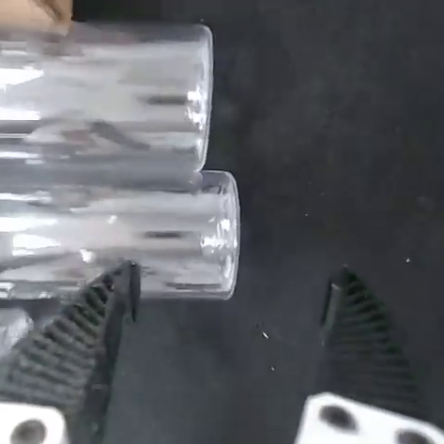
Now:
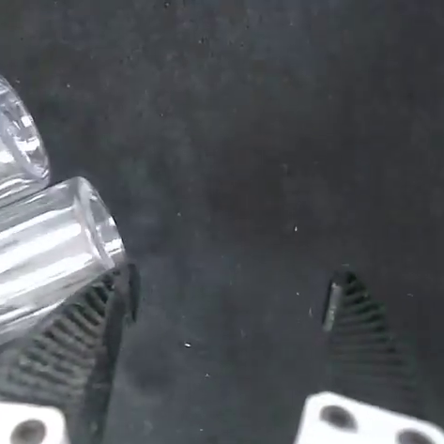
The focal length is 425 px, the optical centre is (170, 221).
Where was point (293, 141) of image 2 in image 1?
[438, 177]
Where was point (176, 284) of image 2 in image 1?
[275, 277]
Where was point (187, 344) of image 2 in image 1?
[262, 335]
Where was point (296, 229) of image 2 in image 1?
[406, 261]
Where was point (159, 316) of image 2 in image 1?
[246, 301]
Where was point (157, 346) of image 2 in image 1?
[234, 328]
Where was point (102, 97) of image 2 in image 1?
[275, 72]
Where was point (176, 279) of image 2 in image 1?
[276, 272]
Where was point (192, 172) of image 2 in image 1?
[333, 175]
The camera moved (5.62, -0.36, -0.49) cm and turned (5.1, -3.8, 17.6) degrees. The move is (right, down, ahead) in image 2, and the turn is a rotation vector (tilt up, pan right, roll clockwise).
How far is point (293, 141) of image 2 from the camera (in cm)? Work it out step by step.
Same point in image 1: (438, 177)
Lens distortion: small
Without the rotation = (438, 177) rotated by (-5.1, 3.8, -17.6) degrees = (453, 128)
Disparity in x = 453 - 293 = 160 px
Pixels from centre = 453 - 170 = 283 px
Depth = (focal length · move right - pixels from centre · move ahead) / disparity = (425 · 5.62 - 283 · (-0.49)) / 160 = (2388.5 - (-138.67)) / 160 = 2527.17 / 160 = 15.8 cm
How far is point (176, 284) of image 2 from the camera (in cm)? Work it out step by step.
Same point in image 1: (275, 277)
Lens distortion: small
Without the rotation = (275, 277) rotated by (-5.1, 3.8, -17.6) degrees = (325, 277)
Disparity in x = 325 - 176 = 149 px
Pixels from centre = 325 - 170 = 155 px
Depth = (focal length · move right - pixels from centre · move ahead) / disparity = (425 · 5.62 - 155 · (-0.49)) / 149 = (2388.5 - (-75.95)) / 149 = 2464.45 / 149 = 16.5 cm
